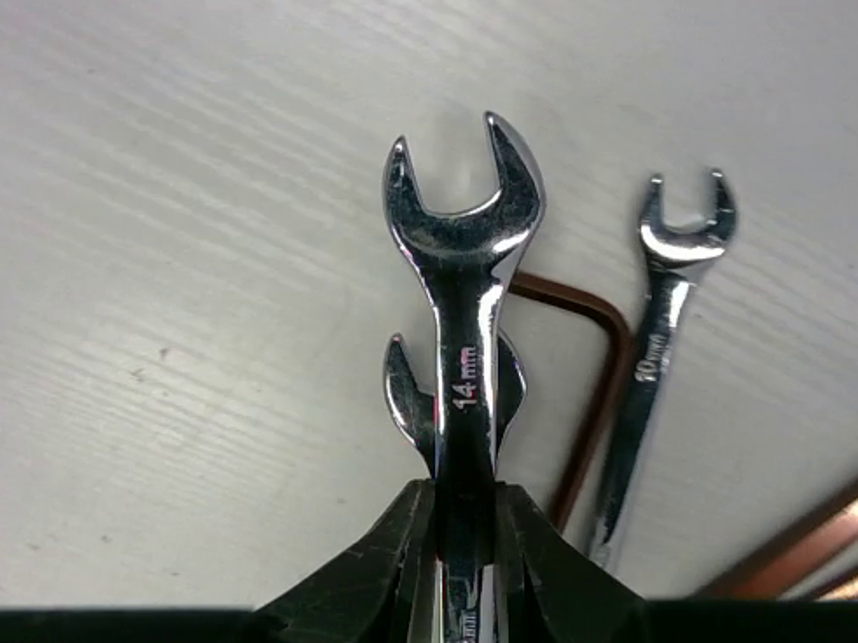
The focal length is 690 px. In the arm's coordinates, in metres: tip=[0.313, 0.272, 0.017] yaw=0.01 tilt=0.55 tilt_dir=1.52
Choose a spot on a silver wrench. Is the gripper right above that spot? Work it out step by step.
Silver wrench: at (409, 404)
Where the gripper would land: (464, 496)
Offset right in the picture ≈ -0.011 m
Offset up in the picture ≈ 0.021 m
Picture right, in the arm's axes = (cos(yaw), sin(yaw)) = (cos(0.01), sin(0.01)) = (1.000, 0.010)
Picture up, in the arm's axes = (-sin(yaw), cos(yaw)) = (-0.010, 1.000)
Move = offset right × picture right + offset up × picture up = -0.011 × (1.000, 0.010) + 0.021 × (-0.010, 1.000) = (-0.011, 0.021) m
New position = tip + move = (0.313, 0.272) + (-0.011, 0.021) = (0.302, 0.293) m
Length of the move = √((-0.011)² + 0.021²) = 0.024 m
Lined up (within 0.02 m)? 0.024 ≥ 0.02, so no
